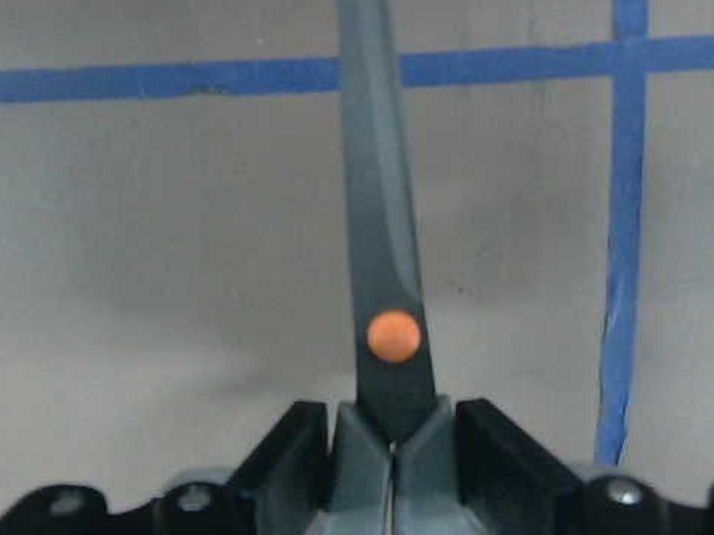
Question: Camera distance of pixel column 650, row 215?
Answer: Approx. 22.5 cm

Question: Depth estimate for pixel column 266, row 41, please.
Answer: Approx. 21.1 cm

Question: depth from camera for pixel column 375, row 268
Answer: Approx. 14.2 cm

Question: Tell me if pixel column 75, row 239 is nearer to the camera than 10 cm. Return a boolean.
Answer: False

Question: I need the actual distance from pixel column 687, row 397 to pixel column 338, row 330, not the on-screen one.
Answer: Approx. 12.1 cm

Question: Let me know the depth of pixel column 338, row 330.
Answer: Approx. 23.4 cm

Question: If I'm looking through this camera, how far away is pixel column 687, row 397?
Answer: Approx. 24.1 cm

